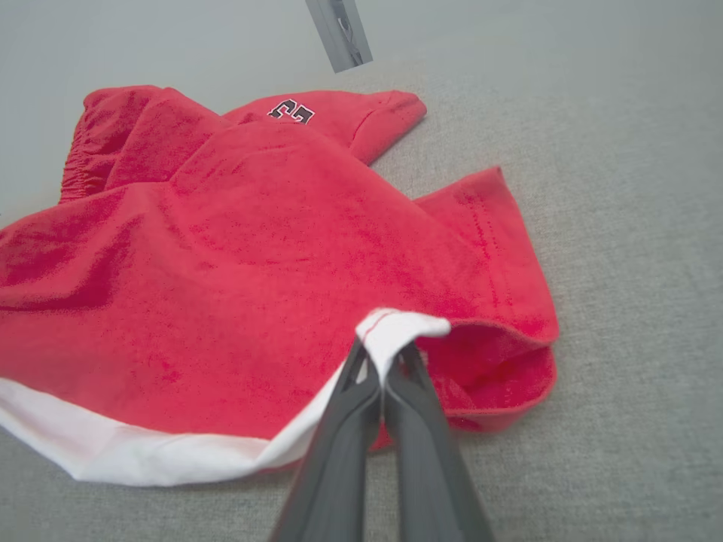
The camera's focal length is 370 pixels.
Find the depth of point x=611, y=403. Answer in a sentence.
It's roughly 10.2cm from the lens.
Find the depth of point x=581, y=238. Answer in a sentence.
It's roughly 13.5cm from the lens.
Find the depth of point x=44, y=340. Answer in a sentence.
It's roughly 15.9cm from the lens.
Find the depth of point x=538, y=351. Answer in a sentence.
It's roughly 11.3cm from the lens.
